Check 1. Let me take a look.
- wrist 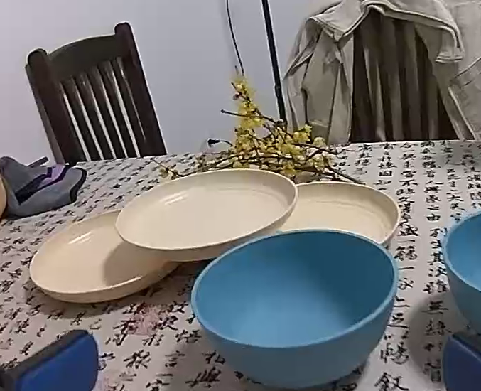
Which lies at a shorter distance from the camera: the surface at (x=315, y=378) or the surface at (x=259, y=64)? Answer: I'd say the surface at (x=315, y=378).
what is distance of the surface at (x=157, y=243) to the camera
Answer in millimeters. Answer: Looks like 573 millimetres.
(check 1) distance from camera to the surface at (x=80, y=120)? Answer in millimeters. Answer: Somewhere near 1234 millimetres.
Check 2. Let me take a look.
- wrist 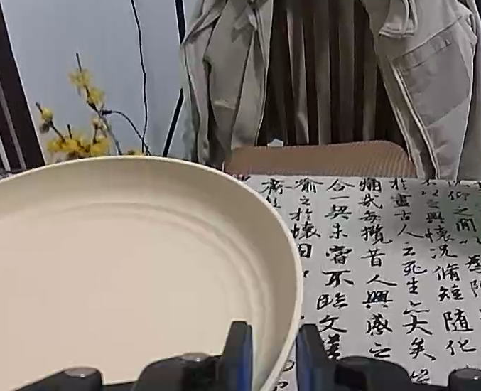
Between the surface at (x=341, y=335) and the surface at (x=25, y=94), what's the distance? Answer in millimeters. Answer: 1018 millimetres or so.
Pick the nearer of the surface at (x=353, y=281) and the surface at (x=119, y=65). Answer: It's the surface at (x=353, y=281).
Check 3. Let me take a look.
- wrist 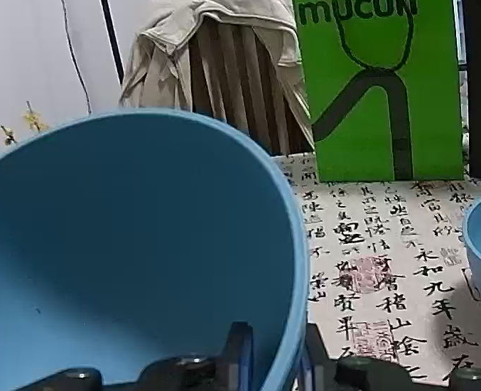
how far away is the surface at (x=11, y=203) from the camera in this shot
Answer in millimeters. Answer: I'd say 185 millimetres.
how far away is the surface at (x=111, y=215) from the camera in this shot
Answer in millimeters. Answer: Somewhere near 190 millimetres.
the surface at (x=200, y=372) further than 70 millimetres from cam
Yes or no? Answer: Yes
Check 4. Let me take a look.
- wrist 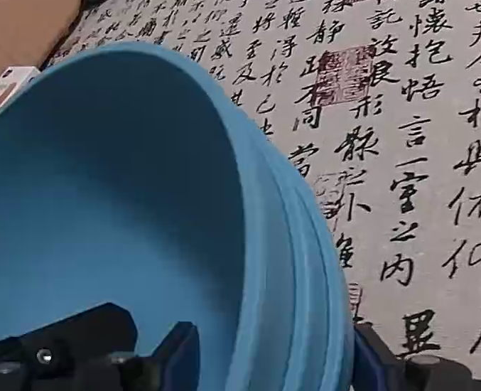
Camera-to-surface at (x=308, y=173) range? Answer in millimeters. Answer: 294 millimetres or so.
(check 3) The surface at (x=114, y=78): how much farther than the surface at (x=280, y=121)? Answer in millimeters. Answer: Roughly 532 millimetres.
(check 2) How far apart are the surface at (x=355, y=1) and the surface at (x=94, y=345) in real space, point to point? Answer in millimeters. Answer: Somewhere around 1017 millimetres.
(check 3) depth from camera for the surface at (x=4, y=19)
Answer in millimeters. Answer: I'd say 1529 millimetres.
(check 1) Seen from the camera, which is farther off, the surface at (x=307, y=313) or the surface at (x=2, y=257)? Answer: The surface at (x=2, y=257) is further away.
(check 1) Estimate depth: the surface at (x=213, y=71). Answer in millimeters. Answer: Maybe 2068 millimetres.
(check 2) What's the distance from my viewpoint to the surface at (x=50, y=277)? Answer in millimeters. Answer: 218 millimetres, roughly.
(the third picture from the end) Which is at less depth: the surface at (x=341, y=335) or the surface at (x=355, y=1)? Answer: the surface at (x=341, y=335)
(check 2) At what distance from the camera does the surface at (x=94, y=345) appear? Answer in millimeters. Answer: The surface at (x=94, y=345) sits about 188 millimetres away.
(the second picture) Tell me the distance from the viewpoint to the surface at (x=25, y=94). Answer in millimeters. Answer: It's 1135 millimetres away.
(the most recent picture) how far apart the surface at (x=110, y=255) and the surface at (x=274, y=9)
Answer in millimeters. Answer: They're about 299 millimetres apart.
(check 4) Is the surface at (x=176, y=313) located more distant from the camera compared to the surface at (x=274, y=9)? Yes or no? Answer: No
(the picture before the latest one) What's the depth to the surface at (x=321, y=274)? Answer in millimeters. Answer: Looks like 459 millimetres.
